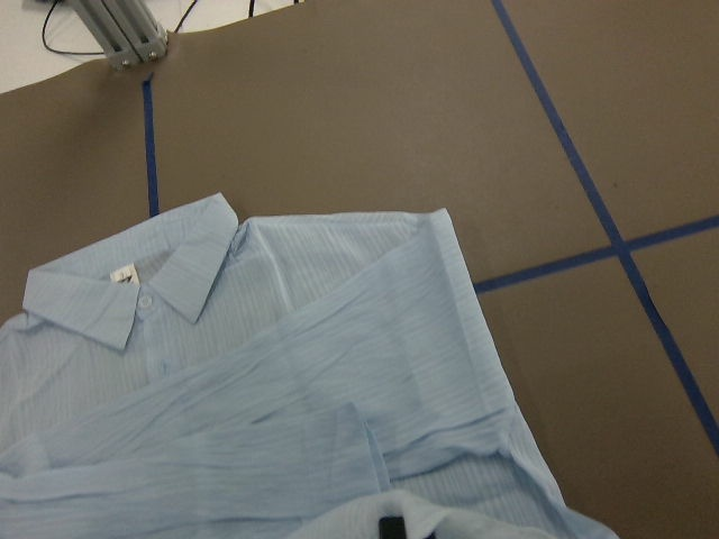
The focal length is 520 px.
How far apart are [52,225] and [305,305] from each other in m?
0.291

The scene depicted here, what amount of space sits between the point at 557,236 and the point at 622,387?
0.133 meters

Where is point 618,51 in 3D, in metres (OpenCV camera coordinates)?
(0.257, -0.216, 0.516)

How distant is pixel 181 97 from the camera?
0.578 metres

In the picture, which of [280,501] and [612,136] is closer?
[280,501]

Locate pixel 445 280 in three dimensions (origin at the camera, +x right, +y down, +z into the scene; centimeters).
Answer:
(6.9, 1.0, 42.6)

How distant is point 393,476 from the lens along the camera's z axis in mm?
381

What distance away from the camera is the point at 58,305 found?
0.485 m

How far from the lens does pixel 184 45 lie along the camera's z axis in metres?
0.611

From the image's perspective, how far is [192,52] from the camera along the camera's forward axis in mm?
606

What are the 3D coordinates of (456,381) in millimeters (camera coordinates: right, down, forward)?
(74, 88, 401)

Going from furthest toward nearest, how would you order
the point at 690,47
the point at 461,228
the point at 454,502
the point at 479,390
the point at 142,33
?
the point at 142,33 → the point at 690,47 → the point at 461,228 → the point at 479,390 → the point at 454,502

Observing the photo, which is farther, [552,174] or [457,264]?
[552,174]

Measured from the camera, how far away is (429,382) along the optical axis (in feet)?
1.327

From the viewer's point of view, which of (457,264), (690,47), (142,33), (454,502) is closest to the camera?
(454,502)

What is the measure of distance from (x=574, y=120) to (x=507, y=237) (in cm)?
14.1

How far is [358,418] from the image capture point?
0.402 meters

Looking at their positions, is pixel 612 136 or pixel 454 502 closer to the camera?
pixel 454 502

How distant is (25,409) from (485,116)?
1.617 feet

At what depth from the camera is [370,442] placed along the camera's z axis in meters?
0.393

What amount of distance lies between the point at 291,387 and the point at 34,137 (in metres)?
0.433

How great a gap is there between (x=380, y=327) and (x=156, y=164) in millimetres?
301

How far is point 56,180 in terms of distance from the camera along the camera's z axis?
1.824 feet
